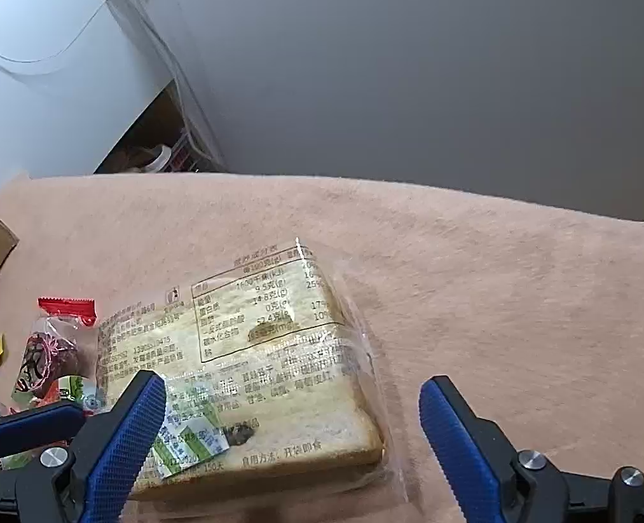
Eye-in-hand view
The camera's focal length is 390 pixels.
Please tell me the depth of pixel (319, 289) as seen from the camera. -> 0.127m
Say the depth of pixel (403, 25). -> 0.484m
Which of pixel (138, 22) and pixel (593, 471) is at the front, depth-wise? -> pixel (593, 471)
